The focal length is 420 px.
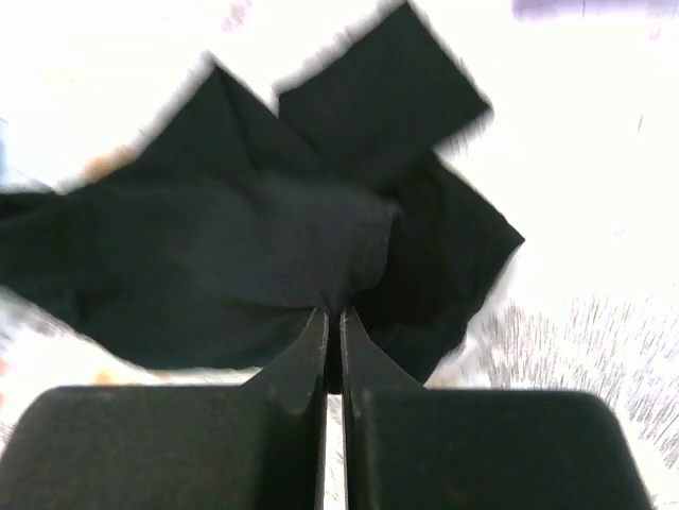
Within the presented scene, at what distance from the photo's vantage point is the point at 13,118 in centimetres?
59.5

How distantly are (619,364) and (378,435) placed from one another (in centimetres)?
27.6

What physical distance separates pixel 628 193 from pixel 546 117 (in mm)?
77

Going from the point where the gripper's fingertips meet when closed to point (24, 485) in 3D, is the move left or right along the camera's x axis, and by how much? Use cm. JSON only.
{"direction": "left", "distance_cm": 2.1}

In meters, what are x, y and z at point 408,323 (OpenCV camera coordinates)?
(0.047, 0.043, 0.285)

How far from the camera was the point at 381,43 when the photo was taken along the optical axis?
1.175 ft

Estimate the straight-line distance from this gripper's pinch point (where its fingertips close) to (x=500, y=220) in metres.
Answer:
0.186

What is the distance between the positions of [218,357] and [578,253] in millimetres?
255

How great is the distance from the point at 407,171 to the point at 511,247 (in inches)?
3.76

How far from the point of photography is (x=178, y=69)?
469 millimetres

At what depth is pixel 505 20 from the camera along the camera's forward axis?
323 millimetres

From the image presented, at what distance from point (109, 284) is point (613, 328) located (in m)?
0.362

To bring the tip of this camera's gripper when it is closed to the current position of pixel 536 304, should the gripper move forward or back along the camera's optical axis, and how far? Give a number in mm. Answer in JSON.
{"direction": "forward", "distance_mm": 124}

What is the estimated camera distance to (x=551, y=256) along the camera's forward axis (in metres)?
0.276

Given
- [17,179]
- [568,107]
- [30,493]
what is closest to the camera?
[30,493]

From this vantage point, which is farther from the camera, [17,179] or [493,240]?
[17,179]

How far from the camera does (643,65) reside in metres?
0.277

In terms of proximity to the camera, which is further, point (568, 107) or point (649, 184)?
point (568, 107)

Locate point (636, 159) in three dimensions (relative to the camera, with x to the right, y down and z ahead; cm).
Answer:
(19.2, -6.5, 26.7)

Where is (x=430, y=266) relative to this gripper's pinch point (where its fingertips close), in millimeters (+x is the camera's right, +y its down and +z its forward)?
(65, -15, 143)

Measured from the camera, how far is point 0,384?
481 mm

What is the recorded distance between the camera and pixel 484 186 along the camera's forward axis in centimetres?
30.3

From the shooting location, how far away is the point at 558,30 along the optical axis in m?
0.304

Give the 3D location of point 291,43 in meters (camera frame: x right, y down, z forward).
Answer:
(-0.048, -0.213, 0.408)

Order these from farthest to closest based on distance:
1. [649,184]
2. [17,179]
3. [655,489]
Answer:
[17,179], [649,184], [655,489]

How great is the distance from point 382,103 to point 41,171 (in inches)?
18.37

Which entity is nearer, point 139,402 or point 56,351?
point 139,402
